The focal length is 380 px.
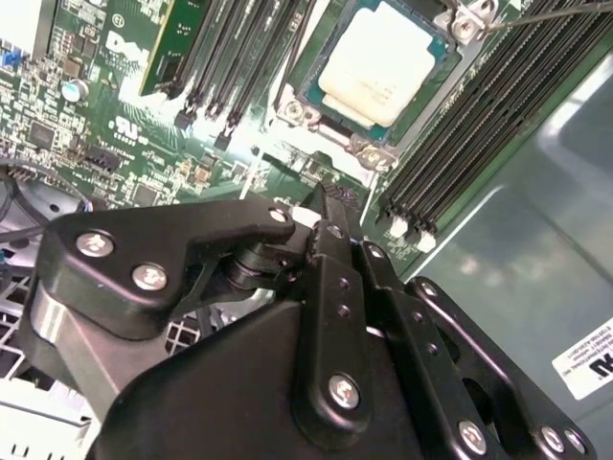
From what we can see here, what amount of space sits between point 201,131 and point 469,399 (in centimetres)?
15.3

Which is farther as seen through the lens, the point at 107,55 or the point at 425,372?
the point at 107,55

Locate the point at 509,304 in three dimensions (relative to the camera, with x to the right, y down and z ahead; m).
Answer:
(0.091, 0.034, 0.169)

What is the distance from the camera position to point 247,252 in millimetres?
107

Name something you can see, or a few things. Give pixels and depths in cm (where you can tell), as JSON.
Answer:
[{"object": "thin lever rod", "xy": [556, 12]}, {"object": "cpu", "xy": [383, 57], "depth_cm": 16.9}]

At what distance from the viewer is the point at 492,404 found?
0.094 meters

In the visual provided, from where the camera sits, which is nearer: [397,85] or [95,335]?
[95,335]

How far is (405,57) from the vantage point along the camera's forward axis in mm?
169

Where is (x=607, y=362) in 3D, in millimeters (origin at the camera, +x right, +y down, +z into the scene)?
(101, 45, 125)

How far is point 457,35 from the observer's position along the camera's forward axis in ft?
0.546

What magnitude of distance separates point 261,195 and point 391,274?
4.48 inches

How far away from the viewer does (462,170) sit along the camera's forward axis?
0.676 ft

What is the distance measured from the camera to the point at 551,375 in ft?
0.456

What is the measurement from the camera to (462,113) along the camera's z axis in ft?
0.623

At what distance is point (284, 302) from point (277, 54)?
0.131 metres

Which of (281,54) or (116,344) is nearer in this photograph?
(116,344)

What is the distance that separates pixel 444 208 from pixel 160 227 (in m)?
0.176

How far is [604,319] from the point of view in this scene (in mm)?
131
